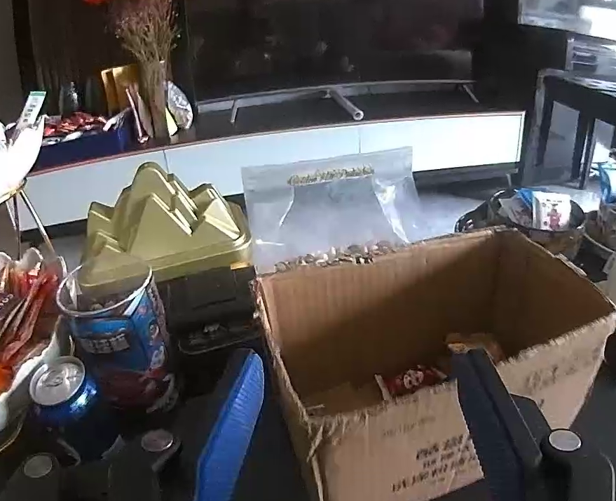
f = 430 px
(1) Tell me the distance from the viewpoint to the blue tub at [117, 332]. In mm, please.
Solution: 333 mm
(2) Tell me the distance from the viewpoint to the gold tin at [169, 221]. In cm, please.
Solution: 44.7 cm
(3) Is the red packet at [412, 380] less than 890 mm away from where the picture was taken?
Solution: Yep
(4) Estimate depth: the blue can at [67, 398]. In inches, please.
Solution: 10.9 in
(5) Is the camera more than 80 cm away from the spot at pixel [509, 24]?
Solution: Yep
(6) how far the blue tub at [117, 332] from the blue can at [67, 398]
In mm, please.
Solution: 74 mm
